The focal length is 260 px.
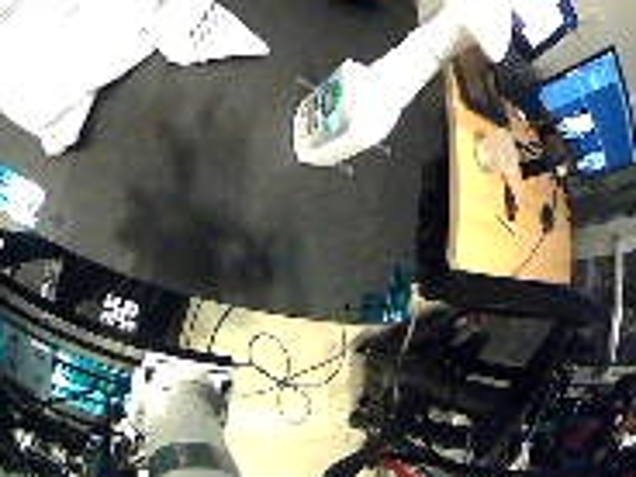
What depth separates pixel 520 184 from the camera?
0.723 meters

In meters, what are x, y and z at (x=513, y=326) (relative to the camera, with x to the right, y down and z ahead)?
(1.323, 0.702, 1.569)

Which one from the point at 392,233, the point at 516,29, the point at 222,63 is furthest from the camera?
the point at 516,29

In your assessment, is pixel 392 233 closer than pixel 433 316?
Yes

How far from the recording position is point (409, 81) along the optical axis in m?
0.175

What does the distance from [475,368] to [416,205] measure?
4.744ft

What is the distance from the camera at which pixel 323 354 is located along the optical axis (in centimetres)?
125.4

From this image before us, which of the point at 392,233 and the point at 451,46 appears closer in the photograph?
the point at 451,46

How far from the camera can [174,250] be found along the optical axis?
263 mm

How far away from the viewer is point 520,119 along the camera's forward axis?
824 mm

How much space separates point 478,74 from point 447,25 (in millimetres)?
786

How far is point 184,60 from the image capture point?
0.245 m

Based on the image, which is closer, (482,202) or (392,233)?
(392,233)

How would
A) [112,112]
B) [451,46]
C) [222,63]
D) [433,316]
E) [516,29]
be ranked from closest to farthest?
[451,46]
[112,112]
[222,63]
[516,29]
[433,316]

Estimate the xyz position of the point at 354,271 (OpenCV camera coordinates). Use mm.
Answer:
(50, 47, 373)

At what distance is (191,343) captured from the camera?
0.975 meters

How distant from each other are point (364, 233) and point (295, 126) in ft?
0.598

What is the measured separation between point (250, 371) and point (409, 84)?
3.954ft

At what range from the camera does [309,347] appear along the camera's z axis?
121.8 cm

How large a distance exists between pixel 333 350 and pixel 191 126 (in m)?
1.241

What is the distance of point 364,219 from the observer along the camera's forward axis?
0.383 meters

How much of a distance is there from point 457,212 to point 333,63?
0.395 metres

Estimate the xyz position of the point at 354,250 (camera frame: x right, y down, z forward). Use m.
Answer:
(0.051, 0.018, 0.373)
